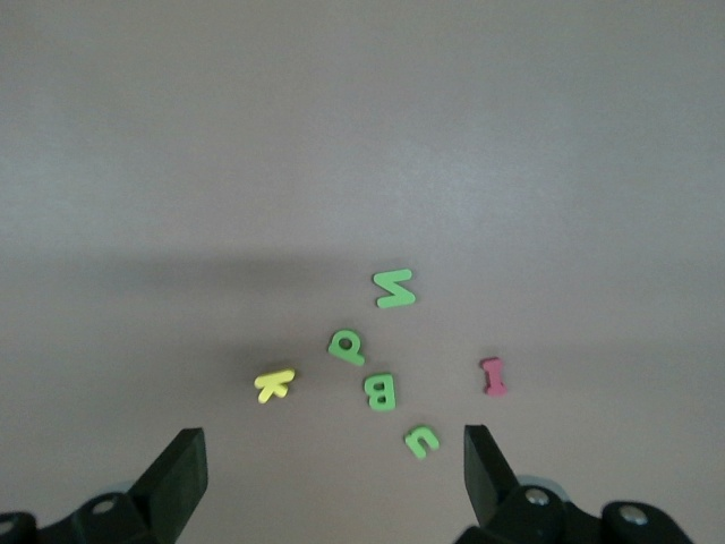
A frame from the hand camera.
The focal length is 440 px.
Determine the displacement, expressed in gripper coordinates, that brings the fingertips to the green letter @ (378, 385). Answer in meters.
Move the gripper 0.025 meters to the right, 0.061 meters down and 0.208 meters forward.
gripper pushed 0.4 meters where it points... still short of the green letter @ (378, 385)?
no
